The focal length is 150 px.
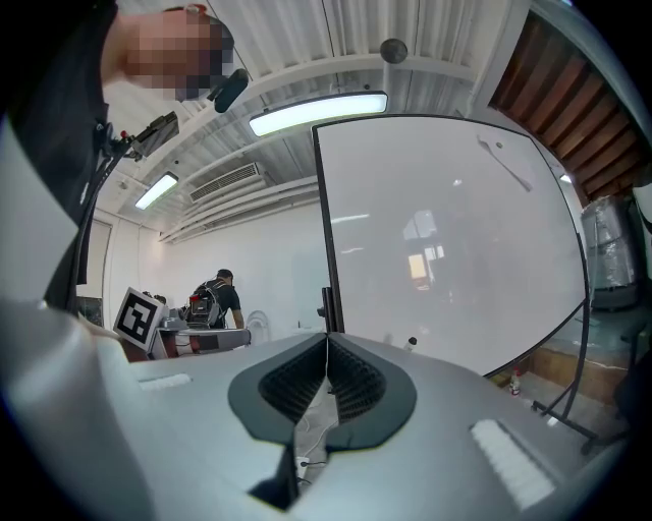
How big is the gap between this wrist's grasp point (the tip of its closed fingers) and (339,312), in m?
0.245

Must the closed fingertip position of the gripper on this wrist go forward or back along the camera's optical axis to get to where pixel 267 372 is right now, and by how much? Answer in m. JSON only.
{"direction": "back", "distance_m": 0.048}

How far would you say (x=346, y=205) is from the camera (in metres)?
0.381

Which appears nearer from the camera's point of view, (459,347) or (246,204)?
(459,347)

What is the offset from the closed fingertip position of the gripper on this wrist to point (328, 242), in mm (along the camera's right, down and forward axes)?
(9, -92, 266)

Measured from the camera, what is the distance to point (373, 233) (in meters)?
0.357

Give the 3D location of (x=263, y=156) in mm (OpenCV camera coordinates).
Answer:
(-824, -1311, 1670)

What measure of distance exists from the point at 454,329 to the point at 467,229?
0.830ft

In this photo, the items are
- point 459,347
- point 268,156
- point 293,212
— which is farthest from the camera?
point 293,212

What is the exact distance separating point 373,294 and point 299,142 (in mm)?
1961

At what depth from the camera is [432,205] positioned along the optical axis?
1.124ft

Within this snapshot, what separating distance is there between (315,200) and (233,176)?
47.45 inches

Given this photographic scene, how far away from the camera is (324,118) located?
103.0 cm

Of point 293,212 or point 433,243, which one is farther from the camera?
point 293,212

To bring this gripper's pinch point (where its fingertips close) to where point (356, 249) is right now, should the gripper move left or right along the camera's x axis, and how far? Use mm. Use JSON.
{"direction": "right", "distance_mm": 73}

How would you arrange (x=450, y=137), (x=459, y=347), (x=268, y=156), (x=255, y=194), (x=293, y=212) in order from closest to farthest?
(x=459, y=347)
(x=450, y=137)
(x=268, y=156)
(x=255, y=194)
(x=293, y=212)

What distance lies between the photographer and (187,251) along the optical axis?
2.646m

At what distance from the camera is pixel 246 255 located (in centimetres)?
234.2

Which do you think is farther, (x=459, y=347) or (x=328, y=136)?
(x=328, y=136)

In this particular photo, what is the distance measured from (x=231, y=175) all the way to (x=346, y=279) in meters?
2.192

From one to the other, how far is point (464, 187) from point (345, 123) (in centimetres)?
43.8

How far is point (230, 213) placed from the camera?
2.183 metres

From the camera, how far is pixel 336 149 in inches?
16.53

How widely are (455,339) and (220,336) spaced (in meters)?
0.474

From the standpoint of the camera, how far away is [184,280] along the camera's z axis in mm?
2500

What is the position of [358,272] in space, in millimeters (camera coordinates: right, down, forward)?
(70, 32, 348)

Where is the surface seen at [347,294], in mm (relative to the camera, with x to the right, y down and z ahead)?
(46, 83, 344)
